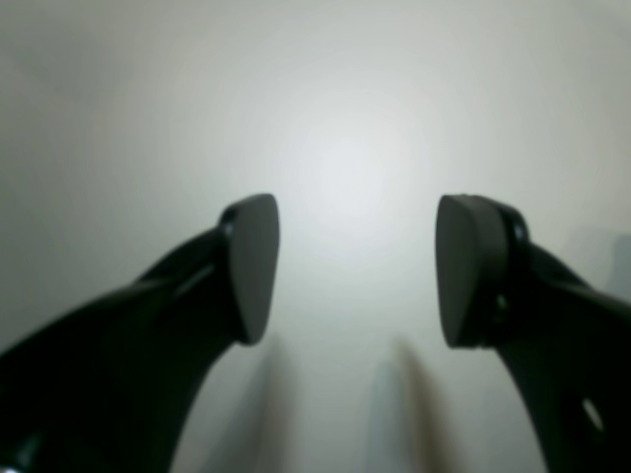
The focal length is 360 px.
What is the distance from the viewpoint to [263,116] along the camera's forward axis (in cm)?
21.0

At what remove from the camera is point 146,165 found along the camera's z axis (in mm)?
206

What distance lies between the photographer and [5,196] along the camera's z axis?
211 millimetres

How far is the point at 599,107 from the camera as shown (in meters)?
0.193

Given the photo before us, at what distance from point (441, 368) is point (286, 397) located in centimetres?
7.3

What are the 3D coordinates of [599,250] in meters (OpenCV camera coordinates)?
(0.147, 0.007, 0.167)

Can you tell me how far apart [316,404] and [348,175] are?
0.115 m

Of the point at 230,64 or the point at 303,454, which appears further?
the point at 230,64

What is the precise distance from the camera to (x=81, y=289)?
19.0cm

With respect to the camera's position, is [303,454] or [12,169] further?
[12,169]

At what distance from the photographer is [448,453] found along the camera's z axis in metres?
0.149

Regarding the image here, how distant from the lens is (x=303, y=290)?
17.8 cm

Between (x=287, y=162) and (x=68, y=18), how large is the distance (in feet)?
0.594

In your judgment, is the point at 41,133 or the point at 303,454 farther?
the point at 41,133

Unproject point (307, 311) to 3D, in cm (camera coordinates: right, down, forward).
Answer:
(-0.3, 3.6, 17.5)

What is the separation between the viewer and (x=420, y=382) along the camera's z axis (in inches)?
6.27

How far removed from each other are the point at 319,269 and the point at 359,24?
0.534 feet

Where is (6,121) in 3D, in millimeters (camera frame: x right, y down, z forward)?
(-176, -66, 228)

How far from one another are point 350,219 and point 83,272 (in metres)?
0.135

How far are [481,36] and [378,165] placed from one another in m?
0.115

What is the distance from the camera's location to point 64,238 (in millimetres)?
199
